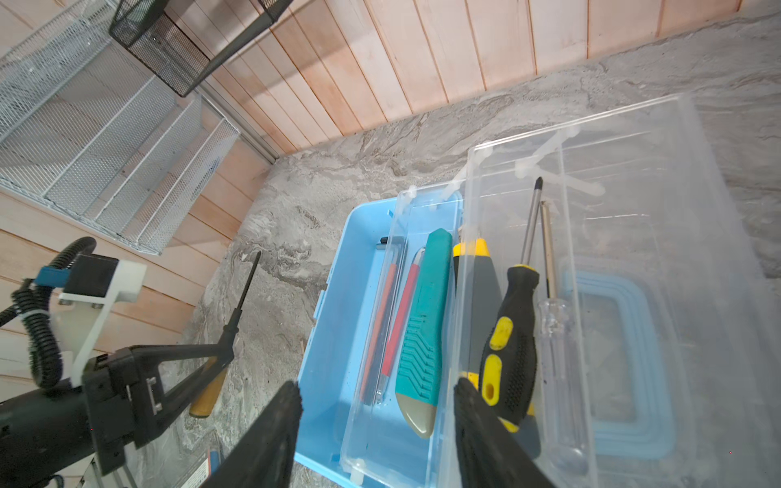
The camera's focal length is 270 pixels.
Suppose a leash fixed at the camera lets a toy go as far as the black-and-yellow screwdriver at 508,364 at most. Could the toy get to the tool kit at 603,322?
Options: no | yes
=> no
In a 1x2 grid whose cells are indexed by increasing x, which cell contains the tool kit at 603,322, column 0 or column 1?
Options: column 1 | column 0
=> column 1
